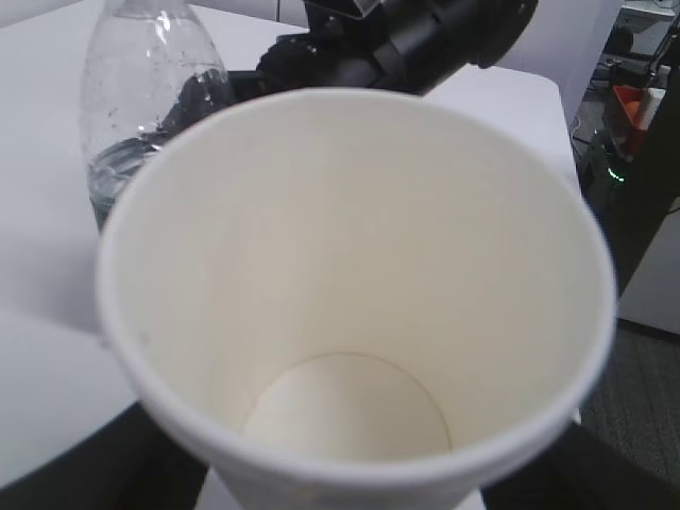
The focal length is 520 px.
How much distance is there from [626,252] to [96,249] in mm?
1330

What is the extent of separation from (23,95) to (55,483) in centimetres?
46.2

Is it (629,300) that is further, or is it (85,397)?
(629,300)

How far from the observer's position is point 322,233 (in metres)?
0.12

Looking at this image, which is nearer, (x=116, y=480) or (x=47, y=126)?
(x=116, y=480)

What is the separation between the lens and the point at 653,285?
1253 millimetres

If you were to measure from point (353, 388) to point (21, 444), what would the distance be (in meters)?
0.14

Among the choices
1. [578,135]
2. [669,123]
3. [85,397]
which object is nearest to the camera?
[85,397]

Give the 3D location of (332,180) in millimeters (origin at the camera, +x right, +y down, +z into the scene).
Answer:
(-2, -12, 109)

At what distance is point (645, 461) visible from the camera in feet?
3.31

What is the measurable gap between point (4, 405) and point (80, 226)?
121mm

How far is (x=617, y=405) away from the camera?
1.11m

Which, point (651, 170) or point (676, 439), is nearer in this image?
point (676, 439)

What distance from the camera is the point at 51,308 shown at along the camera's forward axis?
10.17 inches

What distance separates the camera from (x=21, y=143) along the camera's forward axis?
1.237ft

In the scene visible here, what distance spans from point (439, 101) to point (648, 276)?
0.98 meters

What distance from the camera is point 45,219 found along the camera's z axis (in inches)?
12.26

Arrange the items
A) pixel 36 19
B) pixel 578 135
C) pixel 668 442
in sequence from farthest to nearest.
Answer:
pixel 578 135, pixel 668 442, pixel 36 19

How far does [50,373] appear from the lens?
22.9cm

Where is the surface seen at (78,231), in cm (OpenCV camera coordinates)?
(-15.2, -0.4, 30.7)

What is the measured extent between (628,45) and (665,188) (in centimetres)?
204.6

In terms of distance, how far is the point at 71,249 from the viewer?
29.4 centimetres

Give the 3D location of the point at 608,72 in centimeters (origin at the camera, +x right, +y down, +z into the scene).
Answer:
(144.3, -88.7, 283.8)
